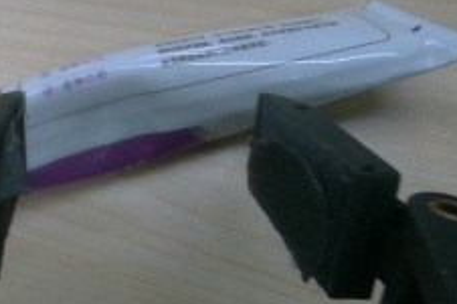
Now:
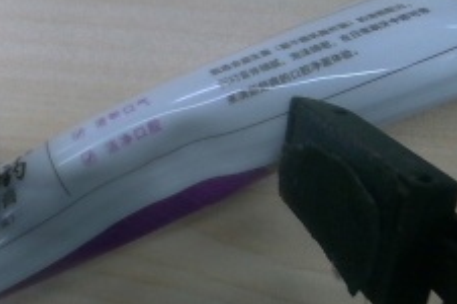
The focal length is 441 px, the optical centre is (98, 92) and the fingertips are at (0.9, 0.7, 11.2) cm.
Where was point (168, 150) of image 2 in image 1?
[111, 99]
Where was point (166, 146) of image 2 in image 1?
[110, 95]
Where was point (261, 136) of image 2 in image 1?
[188, 99]
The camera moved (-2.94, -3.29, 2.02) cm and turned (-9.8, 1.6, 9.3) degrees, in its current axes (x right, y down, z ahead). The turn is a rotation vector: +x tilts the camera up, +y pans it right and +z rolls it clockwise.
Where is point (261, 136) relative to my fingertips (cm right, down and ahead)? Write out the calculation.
Match in image 1: (188, 99)
Lens distortion: small
Corrected for the turn = (188, 99) rotated by (9.8, -1.6, -9.3) degrees = (170, 10)
Disparity in y = 10 − 136 = -126 px
Pixels from centre = 10 − 92 = -82 px
Depth = (focal length × move down − pixels from centre × move ahead) / disparity = (441 × (-3.29) − (-82) × 2.02) / (-126) = (-1450.89 − (-165.64)) / (-126) = -1285.25 / (-126) = 10.2 cm
Right of the camera = (x − centre x) × depth / focal length = (261 − 98) × 10.2 / 441 = 3.8 cm
Down from the camera = (y − centre y) × depth / focal length = (136 − 92) × 10.2 / 441 = 1.0 cm
From the fingertips = (right, down, depth) − fingertips = (3.8, 1.0, 10.2) − (0.9, 0.7, 11.2) = (2.9, 0.3, -1.0) cm
Between the fingers? maybe
